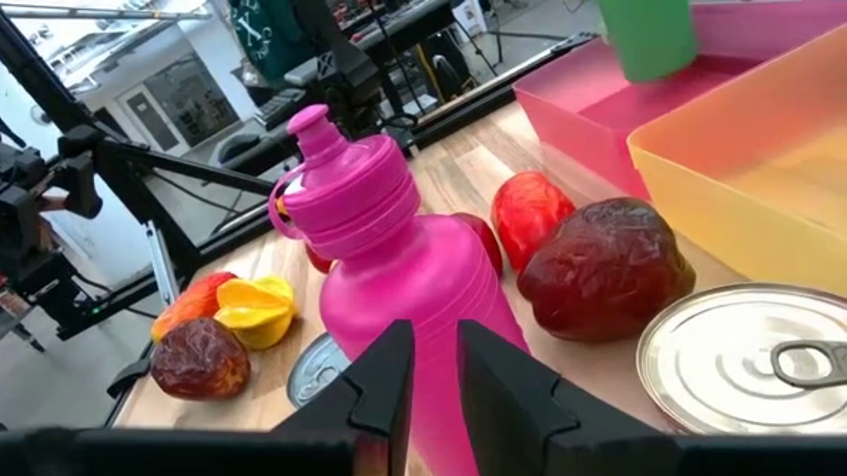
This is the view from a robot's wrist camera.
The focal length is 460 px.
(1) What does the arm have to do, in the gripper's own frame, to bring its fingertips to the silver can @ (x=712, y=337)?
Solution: right by 13.1 cm; down by 4.8 cm; forward by 8.2 cm
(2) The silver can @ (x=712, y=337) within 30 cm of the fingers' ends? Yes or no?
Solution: yes
